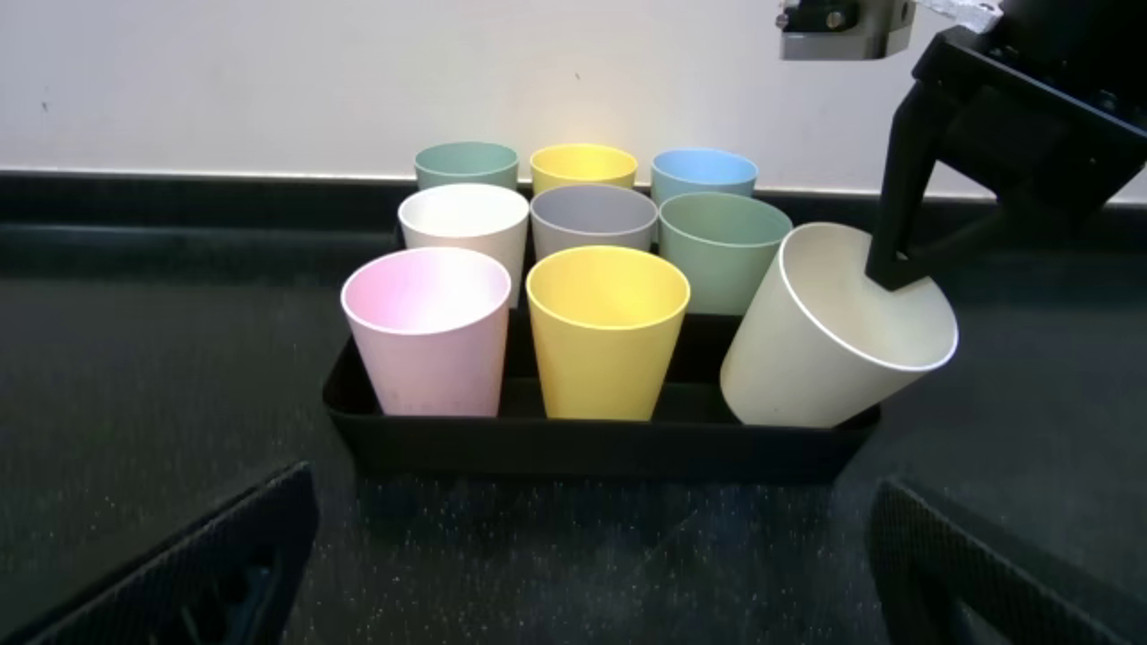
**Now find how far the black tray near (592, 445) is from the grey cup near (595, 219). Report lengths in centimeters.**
About 16.8 centimeters apart.

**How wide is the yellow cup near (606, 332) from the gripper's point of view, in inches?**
My estimate is 2.5 inches.

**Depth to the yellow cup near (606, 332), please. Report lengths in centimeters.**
It's 23.8 centimeters away.

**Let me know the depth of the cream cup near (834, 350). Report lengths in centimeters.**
22.5 centimeters, roughly.

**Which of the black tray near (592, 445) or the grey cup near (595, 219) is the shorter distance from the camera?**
The black tray is nearer the lens.

